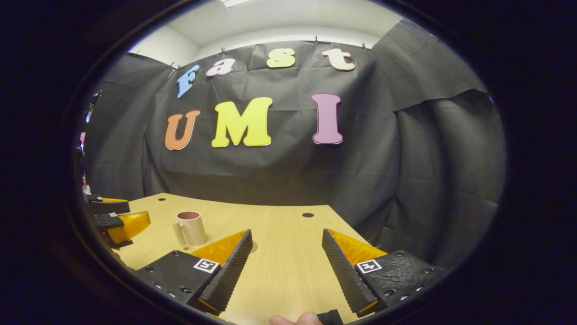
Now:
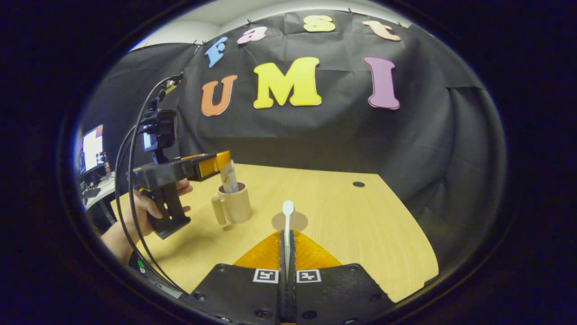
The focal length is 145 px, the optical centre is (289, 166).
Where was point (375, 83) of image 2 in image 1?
[320, 120]
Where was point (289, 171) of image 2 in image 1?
[243, 206]
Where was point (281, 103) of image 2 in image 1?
[236, 143]
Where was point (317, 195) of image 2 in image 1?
[267, 227]
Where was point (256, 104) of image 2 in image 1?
[214, 143]
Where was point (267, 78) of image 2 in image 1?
[226, 118]
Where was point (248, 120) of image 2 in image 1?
[205, 158]
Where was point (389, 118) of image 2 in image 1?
[334, 151]
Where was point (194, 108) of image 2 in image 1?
[159, 139]
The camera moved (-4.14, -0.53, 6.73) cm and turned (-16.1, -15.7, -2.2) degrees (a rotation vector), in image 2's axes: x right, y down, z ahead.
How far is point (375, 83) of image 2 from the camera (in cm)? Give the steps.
Same point in image 1: (320, 120)
Lens distortion: too large to triangulate
Depth by eye: about 45.3 cm
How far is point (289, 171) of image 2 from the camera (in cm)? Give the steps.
Same point in image 1: (243, 206)
Lens distortion: too large to triangulate
Depth by eye: about 72.7 cm
